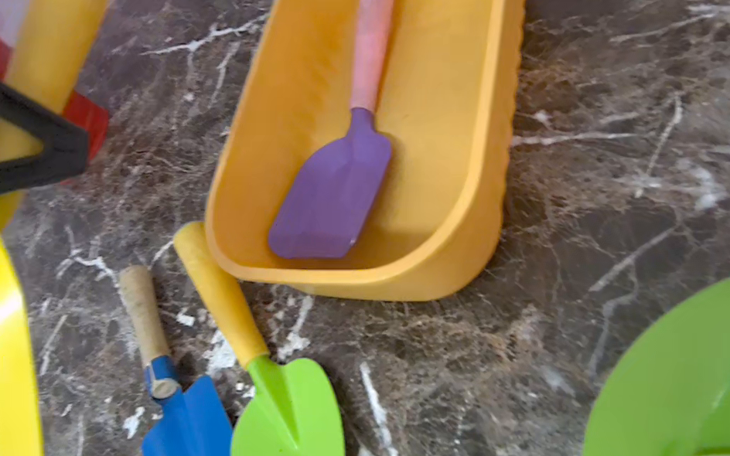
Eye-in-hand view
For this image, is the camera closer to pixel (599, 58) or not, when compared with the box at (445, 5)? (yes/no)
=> yes
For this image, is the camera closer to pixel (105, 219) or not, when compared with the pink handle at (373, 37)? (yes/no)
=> no
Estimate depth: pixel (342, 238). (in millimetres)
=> It's roughly 297 millimetres from the lens.
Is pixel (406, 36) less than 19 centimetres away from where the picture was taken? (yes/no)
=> no
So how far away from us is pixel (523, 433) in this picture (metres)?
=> Looks like 0.229 metres.
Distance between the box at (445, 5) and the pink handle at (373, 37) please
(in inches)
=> I'd say 2.1 inches.
